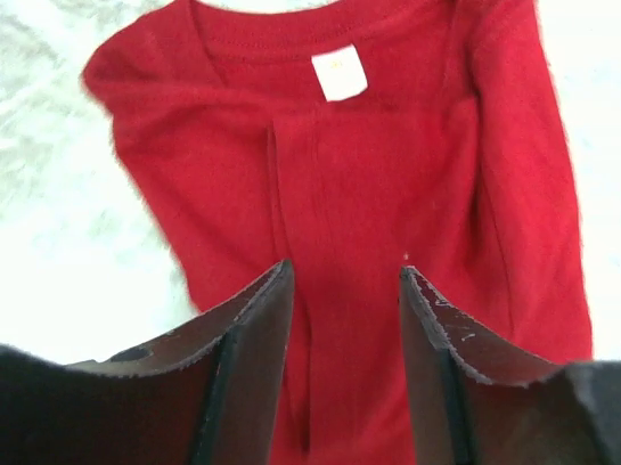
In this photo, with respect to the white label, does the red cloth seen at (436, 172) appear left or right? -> right
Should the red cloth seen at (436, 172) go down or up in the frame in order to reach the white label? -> up
